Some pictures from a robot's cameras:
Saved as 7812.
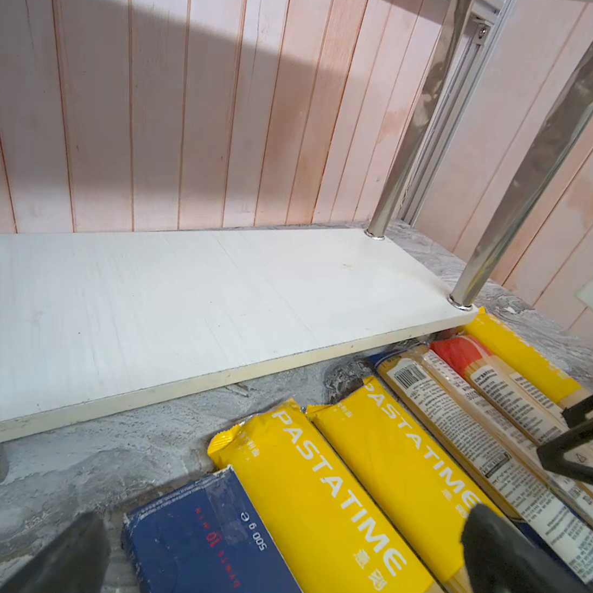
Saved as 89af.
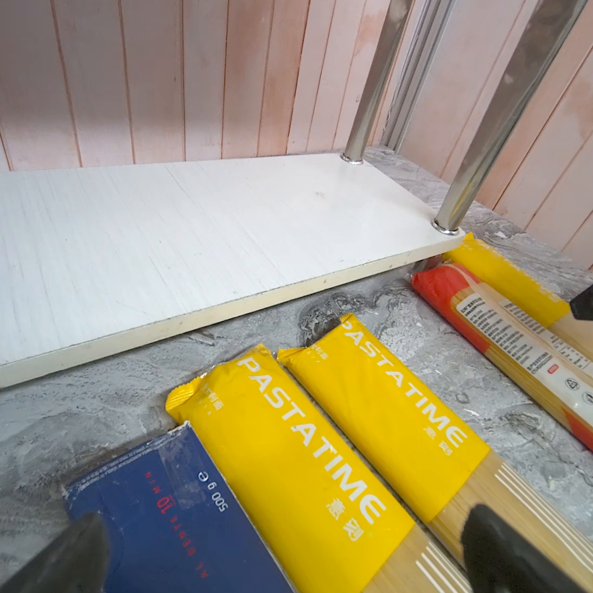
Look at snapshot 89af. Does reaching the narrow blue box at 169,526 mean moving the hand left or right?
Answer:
left
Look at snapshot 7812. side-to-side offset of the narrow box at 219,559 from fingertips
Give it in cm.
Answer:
left: 3.4 cm
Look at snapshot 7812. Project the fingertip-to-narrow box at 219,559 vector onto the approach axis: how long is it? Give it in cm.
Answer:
5.9 cm
